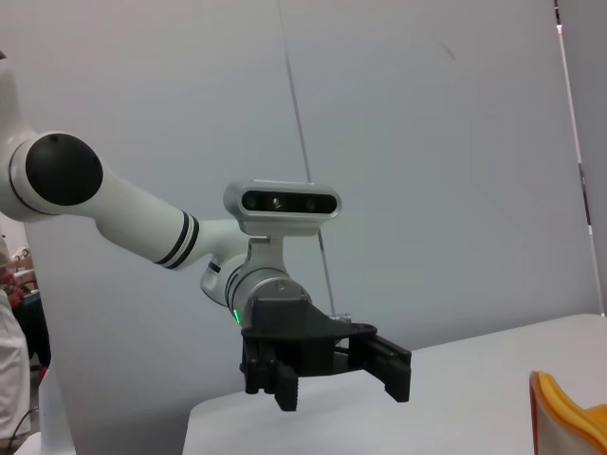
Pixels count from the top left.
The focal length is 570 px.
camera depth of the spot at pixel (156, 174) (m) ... 0.84
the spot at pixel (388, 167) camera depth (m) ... 0.90
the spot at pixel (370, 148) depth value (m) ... 0.89
